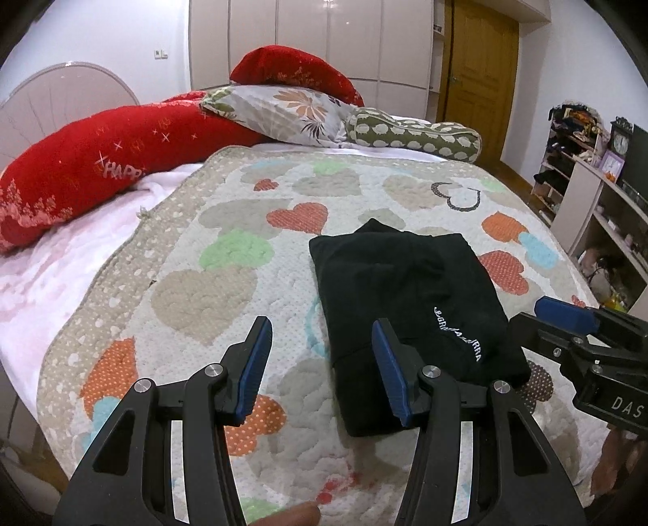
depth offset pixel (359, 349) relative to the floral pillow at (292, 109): -43.3 cm.
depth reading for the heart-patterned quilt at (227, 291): 25.1 cm.
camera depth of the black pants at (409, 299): 19.6 cm.
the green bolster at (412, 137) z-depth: 61.1 cm.
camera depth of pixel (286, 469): 12.7 cm.
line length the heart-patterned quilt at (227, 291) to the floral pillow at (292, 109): 56.7 cm.
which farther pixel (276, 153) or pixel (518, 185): Pixel (518, 185).
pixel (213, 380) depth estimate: 7.0 cm.
